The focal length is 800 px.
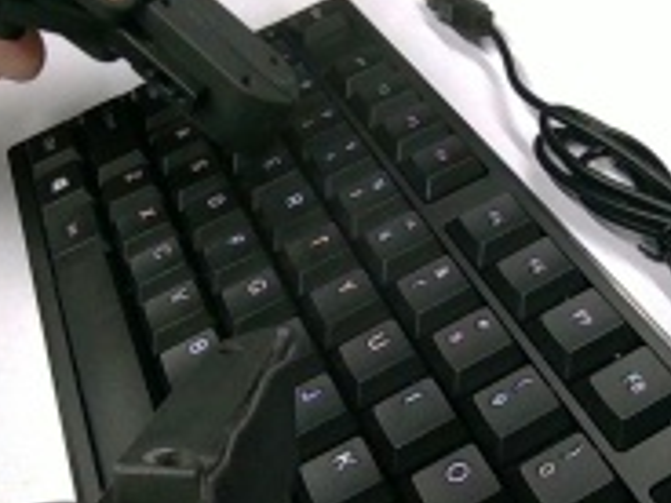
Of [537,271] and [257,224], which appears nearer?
[537,271]

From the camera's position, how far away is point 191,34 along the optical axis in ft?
0.689

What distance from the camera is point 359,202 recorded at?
21.1 cm

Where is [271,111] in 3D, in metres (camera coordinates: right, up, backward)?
(-0.016, 0.036, -0.211)

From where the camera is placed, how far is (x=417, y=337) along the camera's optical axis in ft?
0.591

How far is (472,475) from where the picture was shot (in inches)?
5.84

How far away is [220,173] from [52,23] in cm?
5.7

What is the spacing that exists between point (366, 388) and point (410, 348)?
0.043 feet

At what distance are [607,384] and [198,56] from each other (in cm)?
12.9

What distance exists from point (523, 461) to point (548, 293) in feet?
0.136

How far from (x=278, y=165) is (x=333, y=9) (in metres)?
0.082

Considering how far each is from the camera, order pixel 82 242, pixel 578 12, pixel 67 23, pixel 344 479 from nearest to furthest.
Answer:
pixel 344 479, pixel 67 23, pixel 82 242, pixel 578 12

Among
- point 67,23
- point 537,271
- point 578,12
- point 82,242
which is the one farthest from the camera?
point 578,12

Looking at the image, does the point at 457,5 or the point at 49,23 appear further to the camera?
the point at 457,5

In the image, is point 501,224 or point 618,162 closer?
point 501,224

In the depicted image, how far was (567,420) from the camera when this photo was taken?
6.01 inches

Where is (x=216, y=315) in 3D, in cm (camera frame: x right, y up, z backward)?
(-2.9, -1.6, -20.5)

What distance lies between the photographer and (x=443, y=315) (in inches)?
7.07

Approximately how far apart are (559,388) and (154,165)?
14.8 centimetres

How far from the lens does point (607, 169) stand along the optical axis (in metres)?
0.223

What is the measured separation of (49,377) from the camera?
0.225m

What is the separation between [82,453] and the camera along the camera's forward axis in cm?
18.6

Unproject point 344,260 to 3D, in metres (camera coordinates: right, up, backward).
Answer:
(0.003, -0.003, -0.199)
